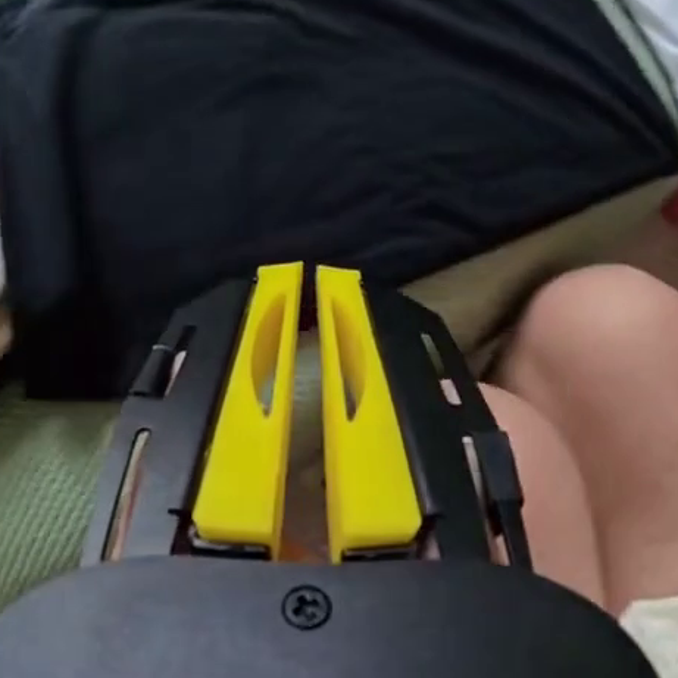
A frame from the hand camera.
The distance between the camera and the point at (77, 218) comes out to 26.4 centimeters.
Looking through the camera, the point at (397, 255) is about 30.4 centimeters away.
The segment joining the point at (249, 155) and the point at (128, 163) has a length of 9.8 centimeters.
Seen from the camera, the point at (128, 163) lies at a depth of 27.8 centimeters.
